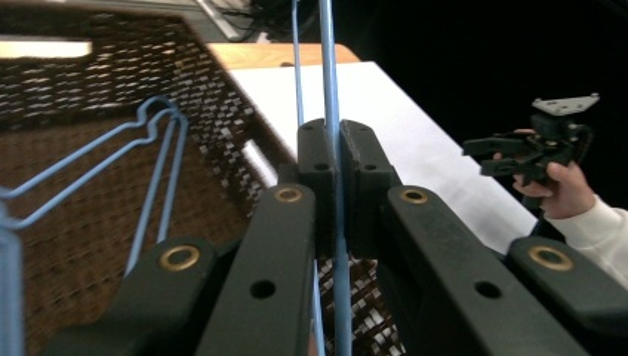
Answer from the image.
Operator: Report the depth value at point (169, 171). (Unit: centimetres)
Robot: About 34.1 cm
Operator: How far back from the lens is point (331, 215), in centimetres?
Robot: About 9.2 cm
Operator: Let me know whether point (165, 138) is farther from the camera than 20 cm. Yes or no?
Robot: Yes
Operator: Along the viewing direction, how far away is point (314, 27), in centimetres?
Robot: About 179.6 cm
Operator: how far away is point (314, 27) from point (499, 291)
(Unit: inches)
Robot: About 76.6 in
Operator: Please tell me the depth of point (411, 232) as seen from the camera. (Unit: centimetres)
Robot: About 6.7 cm
